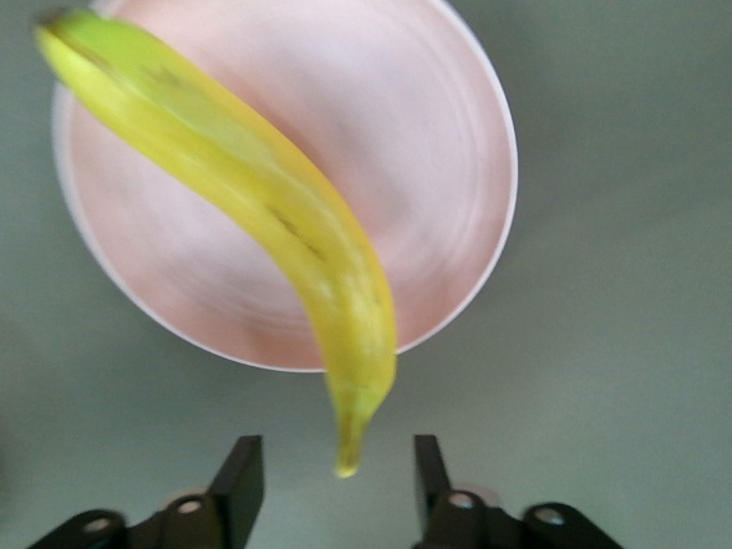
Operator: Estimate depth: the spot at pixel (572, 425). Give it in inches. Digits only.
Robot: 12.5
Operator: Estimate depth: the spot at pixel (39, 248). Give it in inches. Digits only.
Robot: 10.1
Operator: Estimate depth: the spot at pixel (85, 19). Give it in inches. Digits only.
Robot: 6.3
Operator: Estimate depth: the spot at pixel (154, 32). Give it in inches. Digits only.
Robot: 7.5
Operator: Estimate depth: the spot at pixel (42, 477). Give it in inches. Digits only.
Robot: 14.1
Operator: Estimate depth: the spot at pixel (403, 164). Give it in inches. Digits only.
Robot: 8.8
